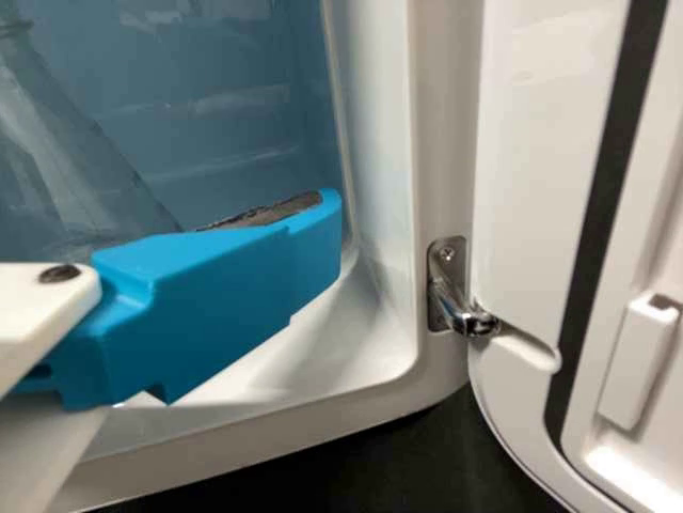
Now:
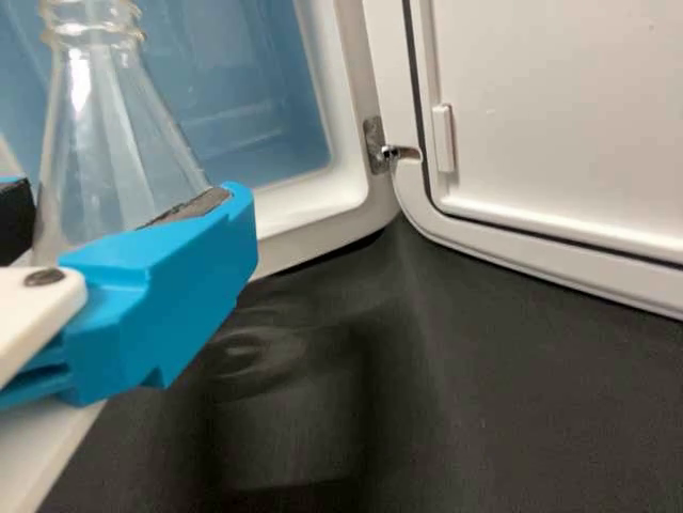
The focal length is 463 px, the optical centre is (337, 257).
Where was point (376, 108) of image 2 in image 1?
[462, 226]
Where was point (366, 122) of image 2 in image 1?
[435, 244]
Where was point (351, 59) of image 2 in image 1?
[430, 128]
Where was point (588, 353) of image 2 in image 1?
out of view
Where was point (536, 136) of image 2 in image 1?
out of view
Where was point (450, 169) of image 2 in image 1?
[632, 424]
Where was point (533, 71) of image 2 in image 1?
out of view
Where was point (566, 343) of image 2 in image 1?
out of view
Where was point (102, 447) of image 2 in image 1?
out of view
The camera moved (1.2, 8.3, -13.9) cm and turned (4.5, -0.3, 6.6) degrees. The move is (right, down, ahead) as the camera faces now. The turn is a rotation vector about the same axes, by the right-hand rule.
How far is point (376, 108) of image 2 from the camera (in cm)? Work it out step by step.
Match in image 1: (462, 226)
Lens distortion: small
Without the rotation = (462, 226) rotated by (-4.5, 0.3, -6.6) degrees = (462, 248)
Parallax in y = 248 - 108 = 140 px
Pixels from centre = 248 - 257 = -9 px
Depth = (focal length × move down - pixels from centre × move ahead) / parallax = (463 × 8.3 - (-9) × (-13.9)) / 140 = (3842.9 - 125.1) / 140 = 3717.8 / 140 = 26.6 cm
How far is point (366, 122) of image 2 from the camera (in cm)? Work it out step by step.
Match in image 1: (435, 244)
Lens distortion: small
Without the rotation = (435, 244) rotated by (-4.5, 0.3, -6.6) degrees = (437, 269)
Parallax in y = 269 - 122 = 147 px
Pixels from centre = 269 - 257 = 12 px
Depth = (focal length × move down - pixels from centre × move ahead) / parallax = (463 × 8.3 - 12 × (-13.9)) / 147 = (3842.9 - (-166.8)) / 147 = 4009.7 / 147 = 27.3 cm
